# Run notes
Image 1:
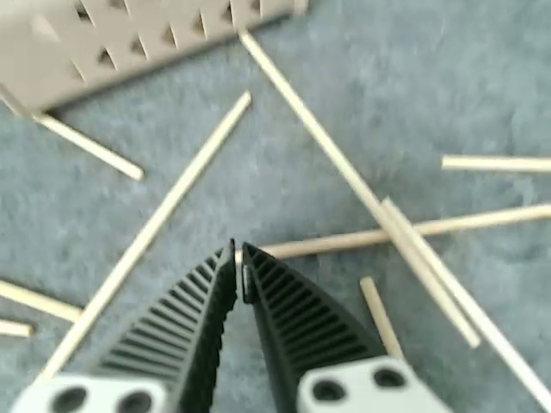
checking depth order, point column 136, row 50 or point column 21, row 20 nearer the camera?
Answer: point column 21, row 20
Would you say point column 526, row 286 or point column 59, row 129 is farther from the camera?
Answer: point column 59, row 129
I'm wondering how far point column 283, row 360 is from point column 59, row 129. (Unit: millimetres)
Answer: 181
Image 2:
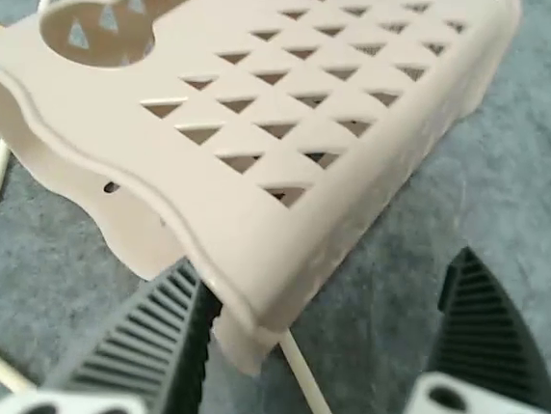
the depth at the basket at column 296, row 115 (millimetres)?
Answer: 133
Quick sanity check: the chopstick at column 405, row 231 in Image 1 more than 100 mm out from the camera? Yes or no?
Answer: yes
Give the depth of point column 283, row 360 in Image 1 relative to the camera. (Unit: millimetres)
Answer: 82
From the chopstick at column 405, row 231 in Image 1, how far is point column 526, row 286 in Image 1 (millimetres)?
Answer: 56
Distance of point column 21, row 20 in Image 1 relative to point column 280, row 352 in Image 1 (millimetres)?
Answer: 164
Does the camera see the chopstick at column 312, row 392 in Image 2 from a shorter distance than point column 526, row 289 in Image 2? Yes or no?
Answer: yes
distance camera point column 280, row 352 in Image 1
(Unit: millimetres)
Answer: 84
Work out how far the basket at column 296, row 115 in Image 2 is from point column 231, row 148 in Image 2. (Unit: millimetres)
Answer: 24
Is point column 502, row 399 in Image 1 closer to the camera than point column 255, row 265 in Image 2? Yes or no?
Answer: no
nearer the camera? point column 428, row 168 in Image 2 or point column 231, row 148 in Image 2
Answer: point column 231, row 148 in Image 2
